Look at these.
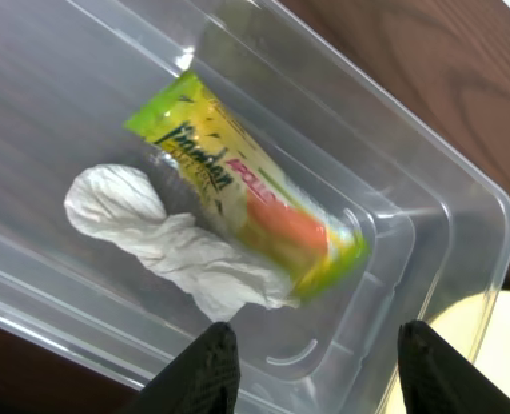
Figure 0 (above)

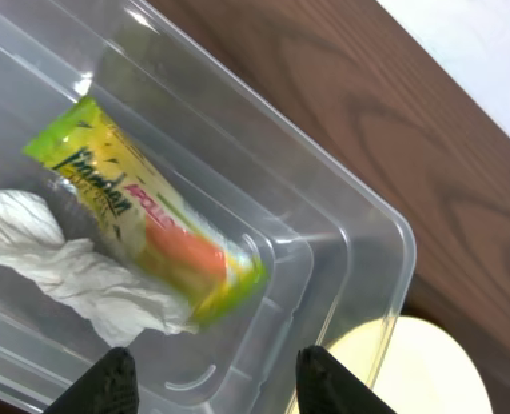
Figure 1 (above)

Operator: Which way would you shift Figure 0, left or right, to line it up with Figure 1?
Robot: Left.
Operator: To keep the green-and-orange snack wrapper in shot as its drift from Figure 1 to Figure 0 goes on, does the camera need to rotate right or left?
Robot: Right.
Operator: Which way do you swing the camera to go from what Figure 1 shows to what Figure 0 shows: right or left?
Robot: Left.
